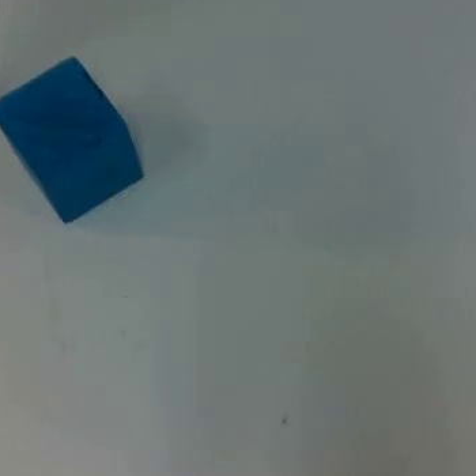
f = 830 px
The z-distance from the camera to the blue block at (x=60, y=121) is 0.391 m.
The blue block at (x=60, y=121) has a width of 0.050 m.
